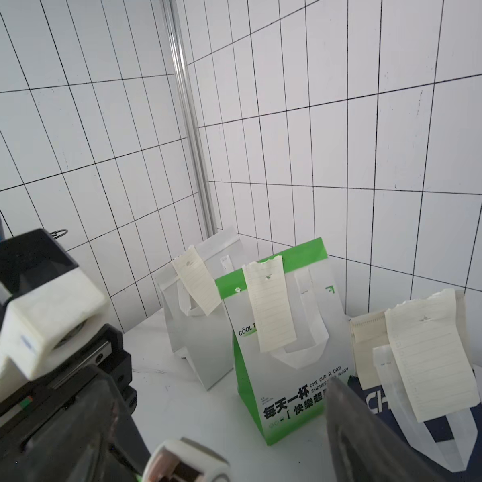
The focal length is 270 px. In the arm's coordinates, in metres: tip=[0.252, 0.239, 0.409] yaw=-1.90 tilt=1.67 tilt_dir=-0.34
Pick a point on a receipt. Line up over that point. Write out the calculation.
Receipt: at (270, 308)
Going straight down, the gripper lands at: (231, 465)
Offset right in the image ≈ 0.056 m
Offset up in the image ≈ 0.299 m
Image right, in the arm's axes = (cos(yaw), sin(yaw)) = (cos(-1.90), sin(-1.90)) = (-0.323, -0.946)
Image up, in the arm's axes = (-sin(yaw), cos(yaw)) = (0.946, -0.323)
Move = offset right × image right + offset up × image up = 0.056 × (-0.323, -0.946) + 0.299 × (0.946, -0.323) = (0.265, -0.150) m
Goal = tip + move = (0.252, 0.239) + (0.265, -0.150) = (0.517, 0.089) m
Length of the move = √(0.265² + (-0.150)²) = 0.305 m
Lined up before moving (within 0.02 m)? 0.305 ≥ 0.02, so no
